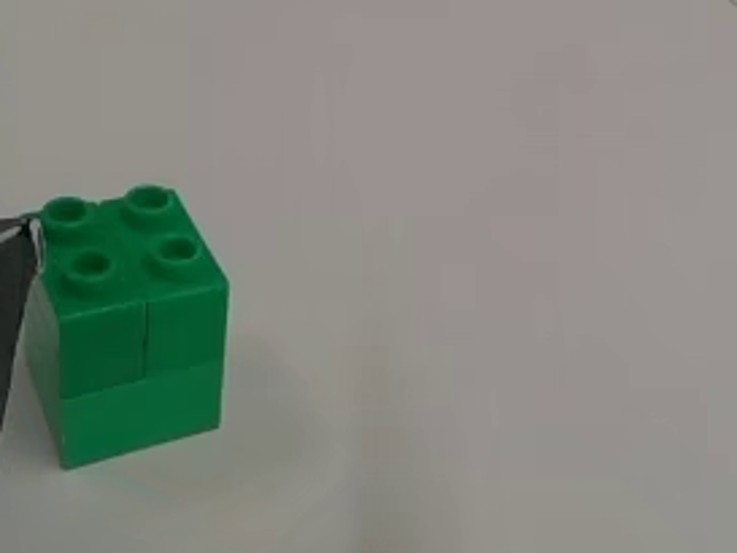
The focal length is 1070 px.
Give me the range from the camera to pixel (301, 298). Approximately 0.245 meters.
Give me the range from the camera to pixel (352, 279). Approximately 0.251 meters.
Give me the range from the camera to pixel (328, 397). Approximately 0.224 meters.
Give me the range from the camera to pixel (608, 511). Approximately 0.209 meters.
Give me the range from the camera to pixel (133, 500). Approximately 0.200 meters.
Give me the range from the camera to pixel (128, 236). Approximately 0.195 meters.
